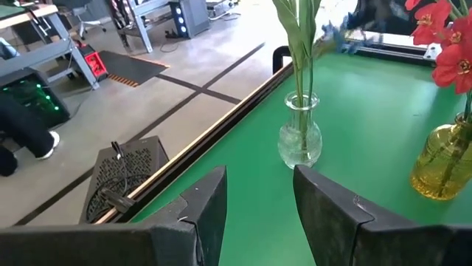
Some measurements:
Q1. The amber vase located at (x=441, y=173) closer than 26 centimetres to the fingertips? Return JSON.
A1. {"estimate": false}

